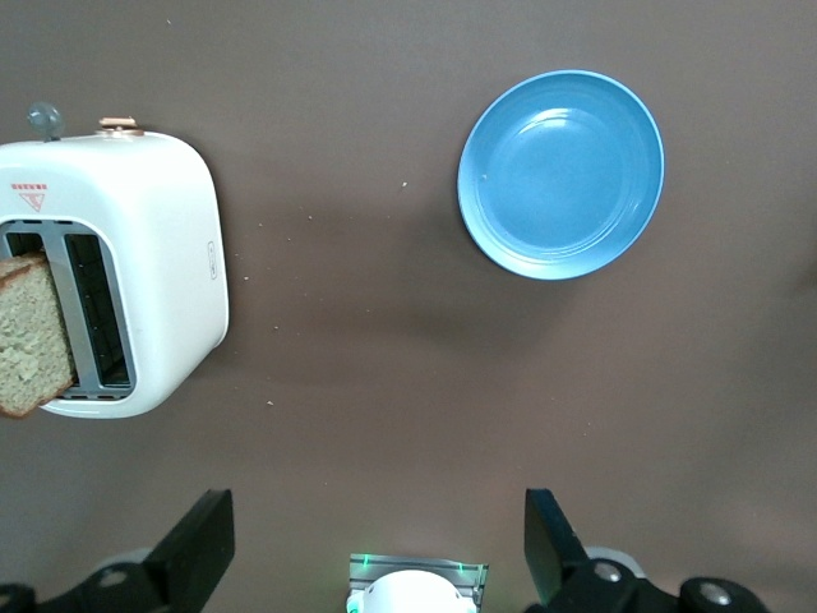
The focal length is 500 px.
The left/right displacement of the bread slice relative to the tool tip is 27.2 centimeters to the left.
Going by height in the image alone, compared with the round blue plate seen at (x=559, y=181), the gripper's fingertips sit lower.
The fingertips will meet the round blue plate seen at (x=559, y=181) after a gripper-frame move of 15.7 centimeters to the right, 16.3 centimeters up and 34.6 centimeters forward.
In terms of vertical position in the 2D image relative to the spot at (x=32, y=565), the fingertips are further up.
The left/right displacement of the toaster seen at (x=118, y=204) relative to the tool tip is 20.0 centimeters to the left.
